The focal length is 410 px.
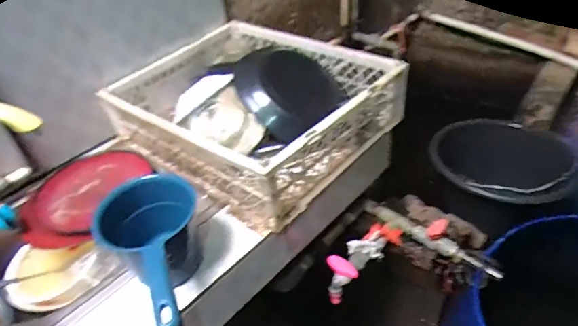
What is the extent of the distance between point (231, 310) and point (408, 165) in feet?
5.031

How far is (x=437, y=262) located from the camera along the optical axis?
32.06 inches

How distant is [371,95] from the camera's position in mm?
740

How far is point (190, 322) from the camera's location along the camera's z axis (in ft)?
1.986

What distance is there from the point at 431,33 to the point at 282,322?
1.369 metres

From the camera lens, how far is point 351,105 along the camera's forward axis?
71.0 centimetres

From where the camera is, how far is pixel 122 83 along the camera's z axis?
86.1 centimetres

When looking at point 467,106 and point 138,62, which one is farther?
point 467,106

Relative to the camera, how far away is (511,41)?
1712 mm

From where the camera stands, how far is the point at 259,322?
1373 millimetres

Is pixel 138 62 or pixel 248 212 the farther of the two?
pixel 138 62

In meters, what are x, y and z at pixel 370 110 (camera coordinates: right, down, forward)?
(0.155, -0.100, 0.781)

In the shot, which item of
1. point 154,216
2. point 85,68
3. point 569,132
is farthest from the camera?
point 569,132

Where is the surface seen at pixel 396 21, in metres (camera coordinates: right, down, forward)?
(0.443, -0.583, 1.688)

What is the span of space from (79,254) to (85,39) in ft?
1.314

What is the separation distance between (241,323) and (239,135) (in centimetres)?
81.5

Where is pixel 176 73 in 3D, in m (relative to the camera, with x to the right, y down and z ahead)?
(-0.264, -0.211, 0.962)

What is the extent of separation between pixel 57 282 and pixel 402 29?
1.494 m

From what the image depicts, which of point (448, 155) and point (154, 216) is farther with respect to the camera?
point (448, 155)

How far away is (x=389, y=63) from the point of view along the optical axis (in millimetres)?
827

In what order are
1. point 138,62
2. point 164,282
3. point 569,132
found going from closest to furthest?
1. point 164,282
2. point 138,62
3. point 569,132

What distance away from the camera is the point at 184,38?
1.027 m

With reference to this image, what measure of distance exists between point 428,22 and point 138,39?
4.431ft
